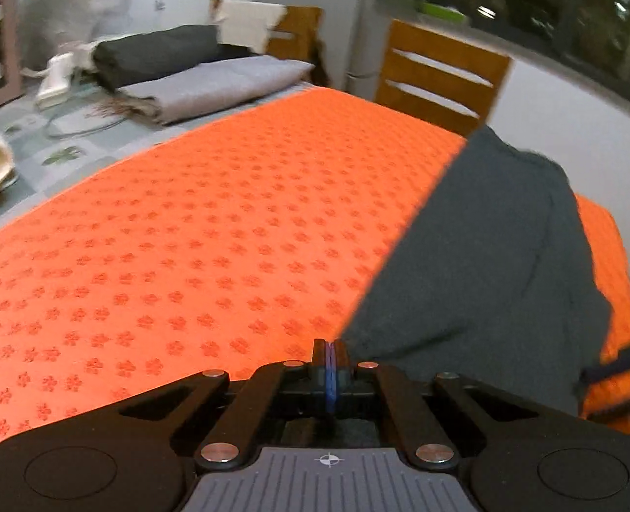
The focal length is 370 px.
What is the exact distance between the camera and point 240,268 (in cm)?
25.7

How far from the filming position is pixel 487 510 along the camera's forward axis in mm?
40

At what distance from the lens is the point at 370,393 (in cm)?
10.1

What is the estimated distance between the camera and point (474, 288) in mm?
254

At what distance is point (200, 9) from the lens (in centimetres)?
103.5

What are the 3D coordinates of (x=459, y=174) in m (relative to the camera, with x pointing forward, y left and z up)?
(0.391, -0.165, 0.093)

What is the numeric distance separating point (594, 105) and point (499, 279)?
1631mm

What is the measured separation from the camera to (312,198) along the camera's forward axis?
335 mm

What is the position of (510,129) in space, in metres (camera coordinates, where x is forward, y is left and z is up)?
(1.507, -0.932, 0.610)

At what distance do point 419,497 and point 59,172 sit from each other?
0.428 m

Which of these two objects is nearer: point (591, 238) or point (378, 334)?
point (378, 334)

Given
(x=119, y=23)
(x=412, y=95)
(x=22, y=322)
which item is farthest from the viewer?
(x=412, y=95)

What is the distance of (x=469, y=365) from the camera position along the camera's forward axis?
0.669ft

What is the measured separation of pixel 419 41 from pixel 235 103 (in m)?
0.813

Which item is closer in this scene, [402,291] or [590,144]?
[402,291]

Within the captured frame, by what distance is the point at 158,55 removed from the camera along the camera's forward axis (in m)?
0.466

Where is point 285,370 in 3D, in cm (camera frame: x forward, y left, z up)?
(10.8, 0.9, -3.5)

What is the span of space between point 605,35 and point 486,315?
1.785 m

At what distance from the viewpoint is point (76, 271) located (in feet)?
0.754

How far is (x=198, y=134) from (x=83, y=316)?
278mm

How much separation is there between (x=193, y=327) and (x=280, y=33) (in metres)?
1.112

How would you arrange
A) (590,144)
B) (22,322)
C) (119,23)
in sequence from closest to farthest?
(22,322) < (119,23) < (590,144)

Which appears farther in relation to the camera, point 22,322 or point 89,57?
point 89,57
